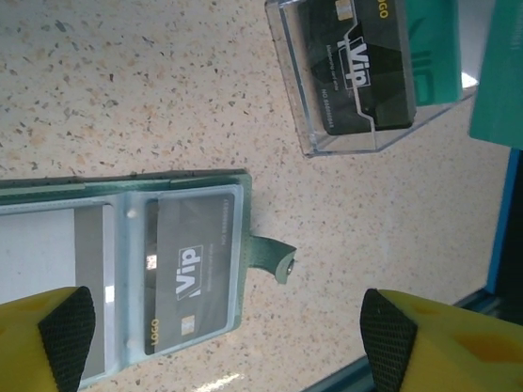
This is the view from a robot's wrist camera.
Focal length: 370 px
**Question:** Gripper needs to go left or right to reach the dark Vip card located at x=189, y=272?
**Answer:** Left.

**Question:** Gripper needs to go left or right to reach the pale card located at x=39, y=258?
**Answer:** Left.

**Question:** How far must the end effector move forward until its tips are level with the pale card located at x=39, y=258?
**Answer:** 0.053 meters.

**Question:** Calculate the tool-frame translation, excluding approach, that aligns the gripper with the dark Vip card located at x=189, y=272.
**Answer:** Left: 0.021 meters, then down: 0.068 meters.

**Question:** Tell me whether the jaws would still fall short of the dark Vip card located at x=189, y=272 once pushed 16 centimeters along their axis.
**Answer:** No.

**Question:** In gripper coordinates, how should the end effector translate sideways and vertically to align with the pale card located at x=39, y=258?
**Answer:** Left: 0.080 meters, then down: 0.030 meters.

